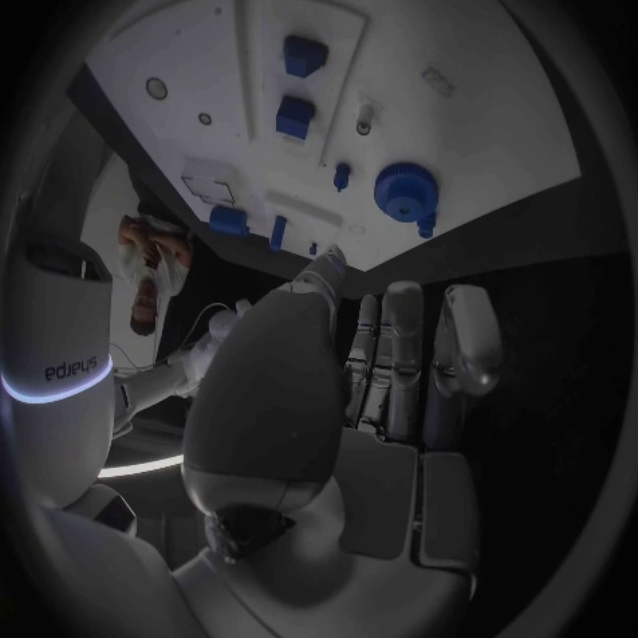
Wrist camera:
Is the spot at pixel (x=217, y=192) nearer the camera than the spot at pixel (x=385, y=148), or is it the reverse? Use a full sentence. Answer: Looking at the spot at pixel (x=217, y=192) and the spot at pixel (x=385, y=148), the camera sits closer to the spot at pixel (x=385, y=148).
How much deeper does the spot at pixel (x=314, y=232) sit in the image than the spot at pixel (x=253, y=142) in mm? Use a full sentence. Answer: Taking the spot at pixel (x=253, y=142) as the reference, the spot at pixel (x=314, y=232) is farther away by 111 millimeters.
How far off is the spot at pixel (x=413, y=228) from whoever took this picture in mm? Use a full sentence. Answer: The spot at pixel (x=413, y=228) appears at a camera distance of 184 millimeters.
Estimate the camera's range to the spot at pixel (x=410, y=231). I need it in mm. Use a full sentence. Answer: The distance between the lens and the spot at pixel (x=410, y=231) is 189 millimeters.
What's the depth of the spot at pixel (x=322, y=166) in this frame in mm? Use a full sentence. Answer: Looking through the camera, the spot at pixel (x=322, y=166) is about 147 millimeters away.
